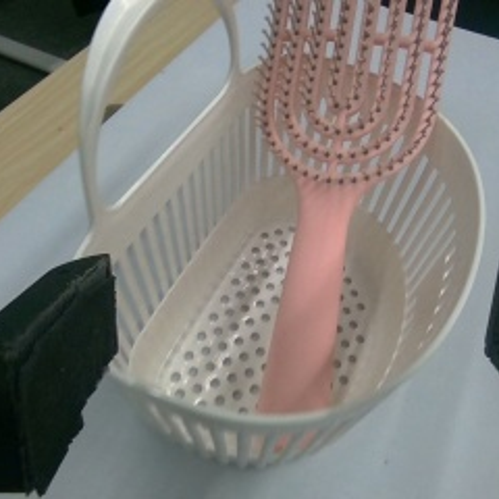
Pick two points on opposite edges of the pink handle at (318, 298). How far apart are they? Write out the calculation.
Real span ≈ 2.2 cm
Edges: (283, 292), (338, 302)
Span in the image = √((338 - 283)² + (302 - 292)²) = 56 px
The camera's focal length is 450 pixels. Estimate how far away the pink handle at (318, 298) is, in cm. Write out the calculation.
Depth = focal length × real span / span in the image = 450 × 2.2 / 56 = 17.7 cm
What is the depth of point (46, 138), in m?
0.336
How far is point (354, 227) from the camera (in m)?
0.248
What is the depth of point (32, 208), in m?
0.275
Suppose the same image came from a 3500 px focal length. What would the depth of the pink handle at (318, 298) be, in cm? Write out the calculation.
Depth = focal length × real span / span in the image = 3500 × 2.2 / 56 = 137.5 cm
